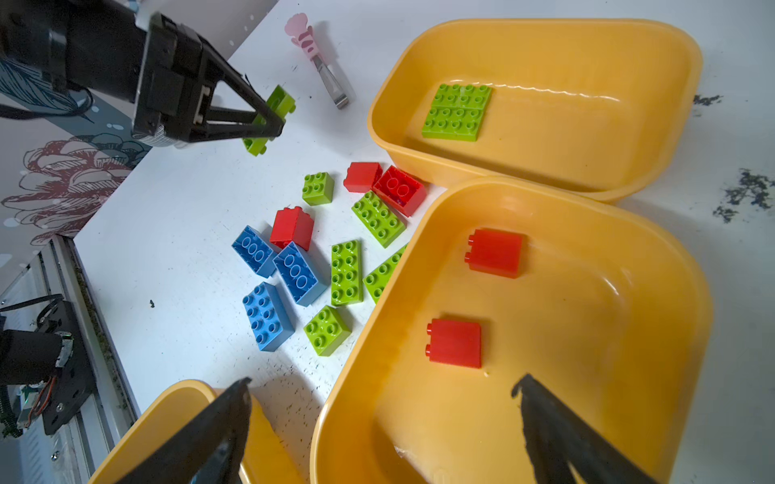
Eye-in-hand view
wrist cam up-down from the gripper axis to the tray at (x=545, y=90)	up: 88 millimeters
the tray sideways correction	right: 174 millimeters
viewer distance to the tray	293 millimeters
